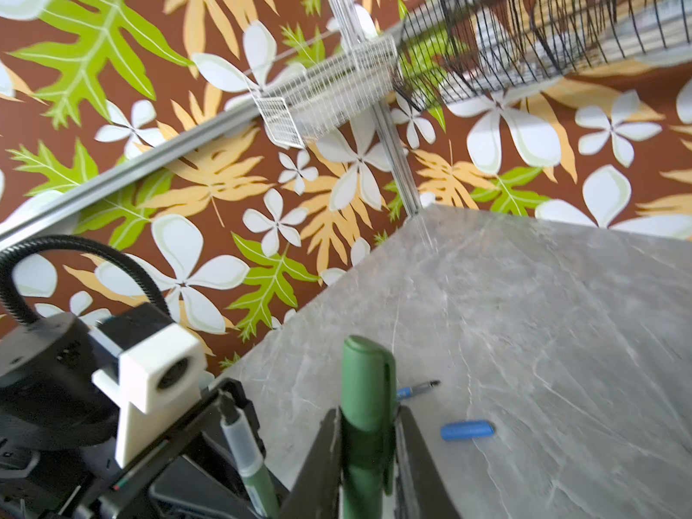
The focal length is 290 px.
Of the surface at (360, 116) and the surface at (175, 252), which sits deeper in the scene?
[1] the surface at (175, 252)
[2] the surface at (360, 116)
2
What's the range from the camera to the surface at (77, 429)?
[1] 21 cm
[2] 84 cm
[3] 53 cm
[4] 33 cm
1
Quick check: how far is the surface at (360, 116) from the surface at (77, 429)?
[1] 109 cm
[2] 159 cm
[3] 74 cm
3
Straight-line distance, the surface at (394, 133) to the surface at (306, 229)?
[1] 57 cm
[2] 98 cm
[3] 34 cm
3
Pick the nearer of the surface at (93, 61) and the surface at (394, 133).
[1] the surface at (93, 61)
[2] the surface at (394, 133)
1
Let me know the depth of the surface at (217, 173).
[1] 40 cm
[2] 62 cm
2
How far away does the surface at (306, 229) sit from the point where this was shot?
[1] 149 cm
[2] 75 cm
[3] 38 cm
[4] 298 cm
2
